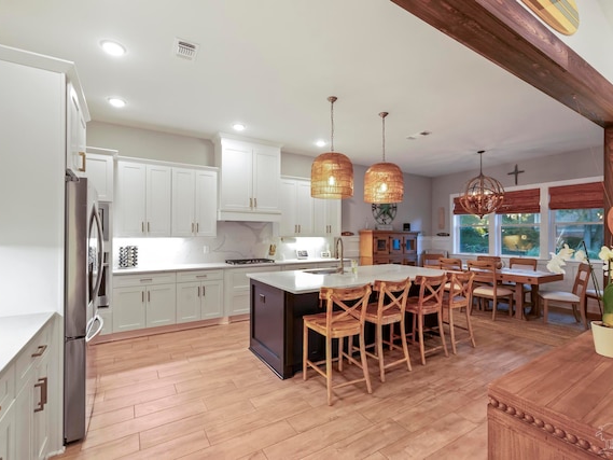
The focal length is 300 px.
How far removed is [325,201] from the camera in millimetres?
5706

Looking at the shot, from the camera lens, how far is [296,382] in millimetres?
2779

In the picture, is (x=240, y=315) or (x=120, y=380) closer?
(x=120, y=380)

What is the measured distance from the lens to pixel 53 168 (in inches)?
74.9

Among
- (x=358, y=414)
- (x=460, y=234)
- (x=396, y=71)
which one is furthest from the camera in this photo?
(x=460, y=234)

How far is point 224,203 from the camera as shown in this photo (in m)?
4.61

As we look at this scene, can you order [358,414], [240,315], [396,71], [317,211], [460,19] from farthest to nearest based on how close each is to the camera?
1. [317,211]
2. [240,315]
3. [396,71]
4. [358,414]
5. [460,19]

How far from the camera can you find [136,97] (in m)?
3.41

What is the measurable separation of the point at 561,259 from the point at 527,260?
185 inches

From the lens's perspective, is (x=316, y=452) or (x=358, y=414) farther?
(x=358, y=414)

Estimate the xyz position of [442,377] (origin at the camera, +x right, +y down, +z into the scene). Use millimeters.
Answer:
(1292, 1402, 2856)

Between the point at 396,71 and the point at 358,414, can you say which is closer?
the point at 358,414

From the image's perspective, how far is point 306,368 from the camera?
285cm

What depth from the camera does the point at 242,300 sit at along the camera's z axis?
4658 millimetres

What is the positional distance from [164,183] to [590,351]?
4.63 meters

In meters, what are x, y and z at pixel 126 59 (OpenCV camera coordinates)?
(-1.57, -1.49, 2.67)

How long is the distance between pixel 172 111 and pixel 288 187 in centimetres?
219

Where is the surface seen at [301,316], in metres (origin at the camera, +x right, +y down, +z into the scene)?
(-0.05, 0.83, 2.93)

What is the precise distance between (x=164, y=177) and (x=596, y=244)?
7150 millimetres

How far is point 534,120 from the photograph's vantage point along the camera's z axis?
153 inches

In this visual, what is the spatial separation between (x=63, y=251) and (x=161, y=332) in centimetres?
260

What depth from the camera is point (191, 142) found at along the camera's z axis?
477cm

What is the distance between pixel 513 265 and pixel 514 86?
12.7 feet
